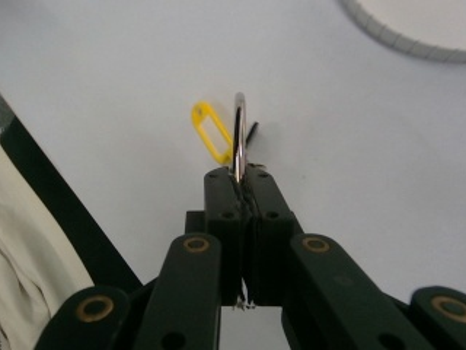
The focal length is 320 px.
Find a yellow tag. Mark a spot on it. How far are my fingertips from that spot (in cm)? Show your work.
Where the fingertips would meet: pixel (234, 193), depth ~ 11.2 cm
Yellow tag: pixel (201, 113), depth ~ 23.1 cm
Forward = object depth - fingertip depth = 23.1 - 11.2 = 11.9 cm
Right of the fingertips ~ -1.4 cm
Down from the fingertips ~ -5.1 cm
Distance = sqrt(forward**2 + right**2 + down**2) = sqrt(11.9**2 + (-1.4)**2 + (-5.1)**2) = 13.0 cm
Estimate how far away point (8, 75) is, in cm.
28.7
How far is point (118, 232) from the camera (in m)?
0.249
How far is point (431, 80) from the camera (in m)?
0.191
